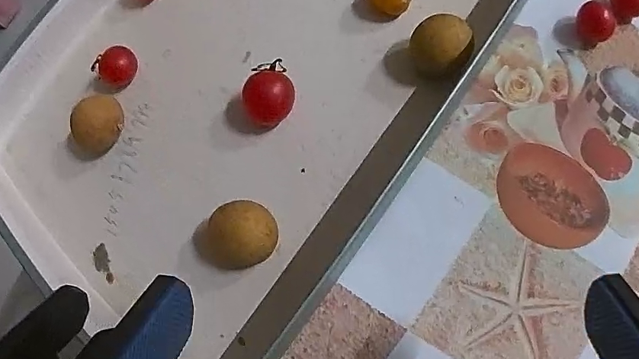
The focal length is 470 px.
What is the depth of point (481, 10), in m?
0.219
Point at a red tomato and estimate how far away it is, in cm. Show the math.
Location: (269, 96)
Edge pixels: (254, 68), (281, 120)
Size in the image = sqrt((281 - 254)^2 + (120 - 68)^2) = 59 px
Actual size: about 2.5 cm
Depth = focal length * actual size / size in the image = 470 * 2.5 / 59 = 19.9 cm
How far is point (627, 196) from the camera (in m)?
0.188
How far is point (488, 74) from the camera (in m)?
0.210
